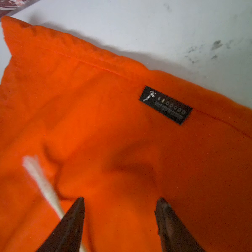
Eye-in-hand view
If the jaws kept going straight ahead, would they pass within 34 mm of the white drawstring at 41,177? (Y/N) N
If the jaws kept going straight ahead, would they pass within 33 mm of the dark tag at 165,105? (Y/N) N
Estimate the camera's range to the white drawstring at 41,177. 144 mm
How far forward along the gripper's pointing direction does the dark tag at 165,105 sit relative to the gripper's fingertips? 43 mm
